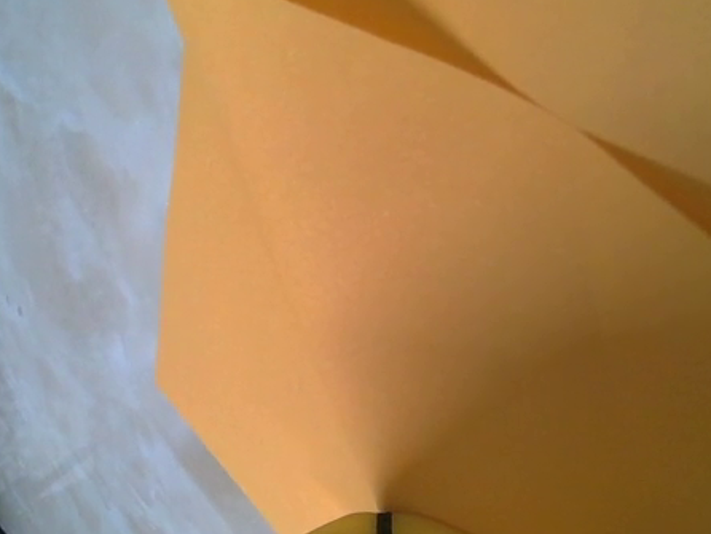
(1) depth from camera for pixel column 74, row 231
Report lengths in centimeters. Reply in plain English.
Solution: In this image, the depth of pixel column 74, row 231 is roughly 15.0 cm.
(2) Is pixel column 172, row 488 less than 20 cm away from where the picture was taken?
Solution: yes
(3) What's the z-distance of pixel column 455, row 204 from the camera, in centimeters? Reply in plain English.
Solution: Pixel column 455, row 204 sits 6.7 cm from the camera.
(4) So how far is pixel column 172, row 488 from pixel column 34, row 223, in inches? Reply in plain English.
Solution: Going straight from pixel column 172, row 488 to pixel column 34, row 223 covers 3.1 in.
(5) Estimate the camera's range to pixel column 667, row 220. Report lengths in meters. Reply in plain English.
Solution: The depth of pixel column 667, row 220 is 0.052 m.
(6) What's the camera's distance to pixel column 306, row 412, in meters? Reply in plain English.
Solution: Pixel column 306, row 412 lies at roughly 0.097 m from the camera.
